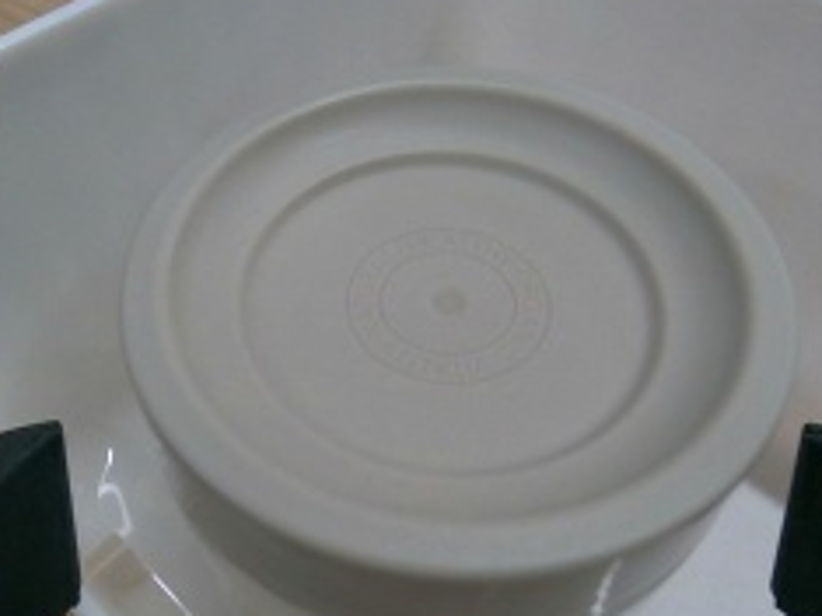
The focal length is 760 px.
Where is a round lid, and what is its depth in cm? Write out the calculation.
Position in the image: (463, 320)
Opposite edges: (124, 327), (792, 327)
Size in the image = 792 - 124 = 668 px
True size ~ 7.5 cm
Depth = focal length * true size / size in the image = 760 * 7.5 / 668 = 8.5 cm
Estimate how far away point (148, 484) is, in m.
0.176
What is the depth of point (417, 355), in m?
0.091
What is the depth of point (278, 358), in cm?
9.0
